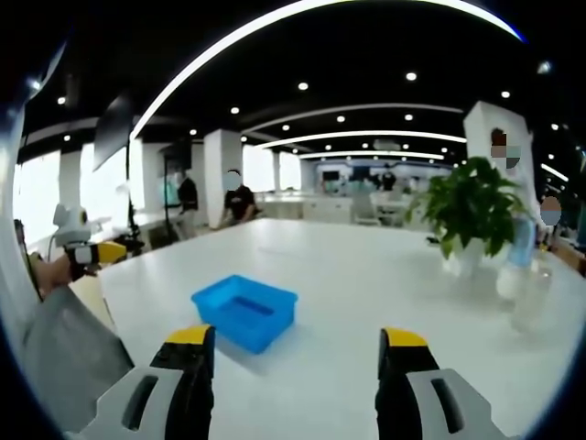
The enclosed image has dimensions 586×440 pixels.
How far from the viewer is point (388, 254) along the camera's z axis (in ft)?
2.10

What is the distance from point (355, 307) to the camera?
0.36 meters

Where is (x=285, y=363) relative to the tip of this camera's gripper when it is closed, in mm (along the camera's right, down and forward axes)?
(-19, 121, 110)

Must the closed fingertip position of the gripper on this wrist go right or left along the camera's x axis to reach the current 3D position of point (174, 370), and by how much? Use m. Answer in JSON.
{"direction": "left", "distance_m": 0.072}

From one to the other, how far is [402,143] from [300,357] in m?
5.69

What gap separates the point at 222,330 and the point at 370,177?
214.20 inches

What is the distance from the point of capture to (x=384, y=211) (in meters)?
2.57

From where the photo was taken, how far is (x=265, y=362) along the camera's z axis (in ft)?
0.78

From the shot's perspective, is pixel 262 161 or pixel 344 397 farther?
pixel 262 161

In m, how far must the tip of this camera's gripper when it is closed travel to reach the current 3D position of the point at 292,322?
0.22

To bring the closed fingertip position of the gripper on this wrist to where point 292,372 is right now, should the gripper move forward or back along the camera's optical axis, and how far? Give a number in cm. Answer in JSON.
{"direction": "forward", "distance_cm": 9.4}

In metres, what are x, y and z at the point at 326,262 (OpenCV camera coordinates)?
(0.098, 0.084, 0.605)

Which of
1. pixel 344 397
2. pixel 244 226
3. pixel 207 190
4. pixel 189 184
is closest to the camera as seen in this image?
pixel 344 397

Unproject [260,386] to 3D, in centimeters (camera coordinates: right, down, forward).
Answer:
(-4.5, 19.5, 19.4)

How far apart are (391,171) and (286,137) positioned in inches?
120.19

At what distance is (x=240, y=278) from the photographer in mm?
395

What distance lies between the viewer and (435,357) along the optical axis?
0.20m

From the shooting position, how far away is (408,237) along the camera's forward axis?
83.6 centimetres

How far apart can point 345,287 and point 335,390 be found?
28.1 cm

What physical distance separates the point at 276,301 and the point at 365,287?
0.23 m

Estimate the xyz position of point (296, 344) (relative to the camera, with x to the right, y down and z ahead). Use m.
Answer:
(0.001, 0.173, 0.276)

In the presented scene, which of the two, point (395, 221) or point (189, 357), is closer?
point (189, 357)

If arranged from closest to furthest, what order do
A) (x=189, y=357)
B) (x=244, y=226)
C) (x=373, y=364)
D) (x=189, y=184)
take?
(x=189, y=357), (x=373, y=364), (x=244, y=226), (x=189, y=184)

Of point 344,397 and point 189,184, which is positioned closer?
point 344,397

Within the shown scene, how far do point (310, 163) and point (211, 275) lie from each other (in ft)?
17.41

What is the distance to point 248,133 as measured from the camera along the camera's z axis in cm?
434.4

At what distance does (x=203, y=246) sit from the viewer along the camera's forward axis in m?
0.81
